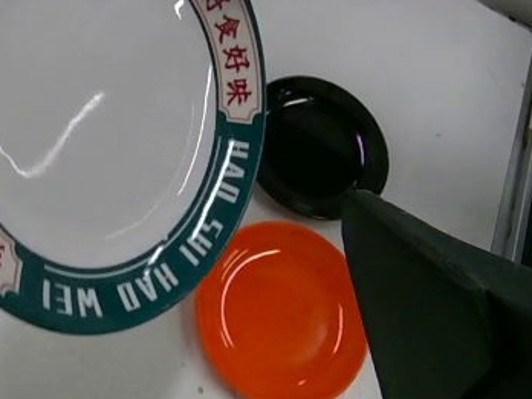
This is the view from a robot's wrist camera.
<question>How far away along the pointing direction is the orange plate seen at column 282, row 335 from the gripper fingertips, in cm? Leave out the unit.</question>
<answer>10.0</answer>
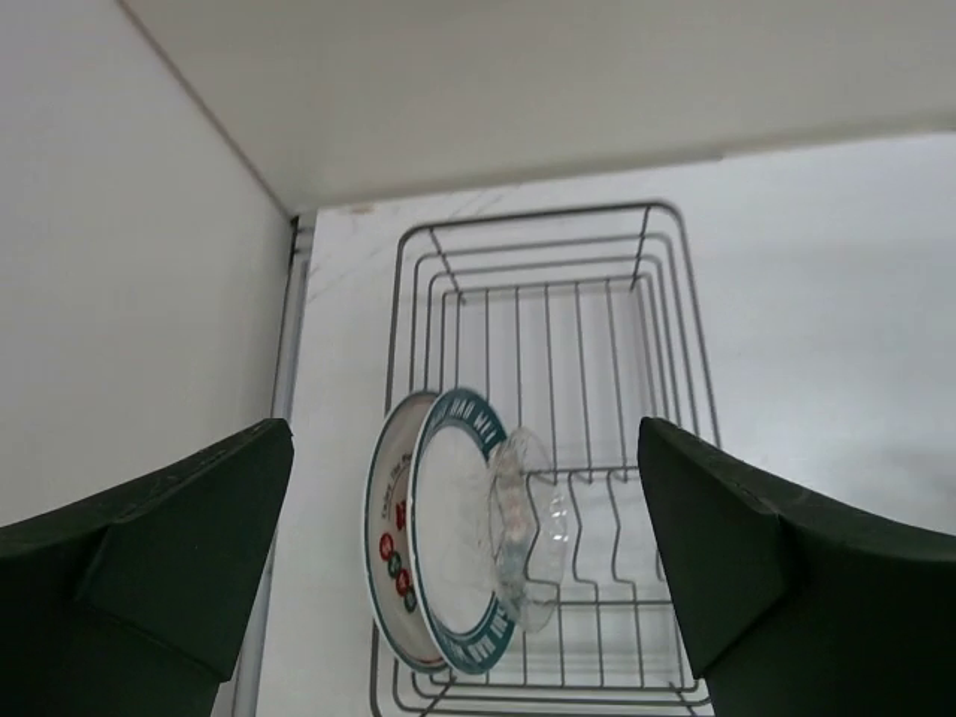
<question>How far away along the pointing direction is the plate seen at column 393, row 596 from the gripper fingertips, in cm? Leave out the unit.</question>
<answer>3.5</answer>
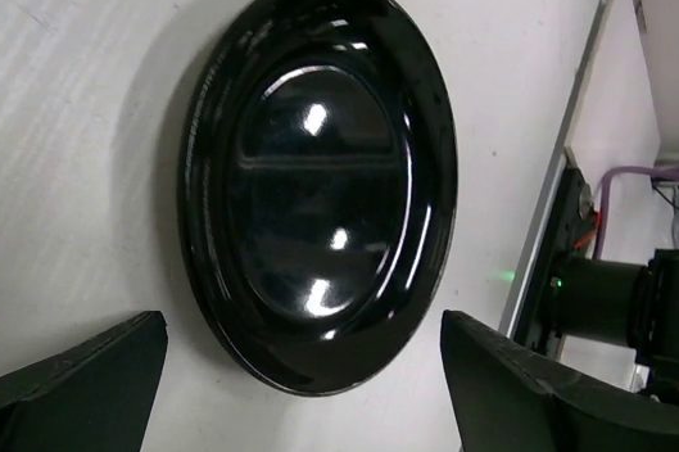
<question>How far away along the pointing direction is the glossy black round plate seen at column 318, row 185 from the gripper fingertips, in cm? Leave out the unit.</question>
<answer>5.2</answer>
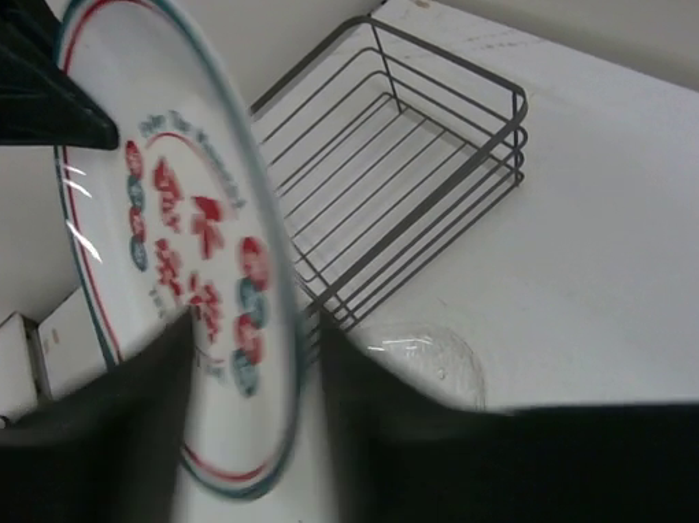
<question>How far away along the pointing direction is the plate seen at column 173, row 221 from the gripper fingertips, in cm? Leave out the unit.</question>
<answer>7.3</answer>
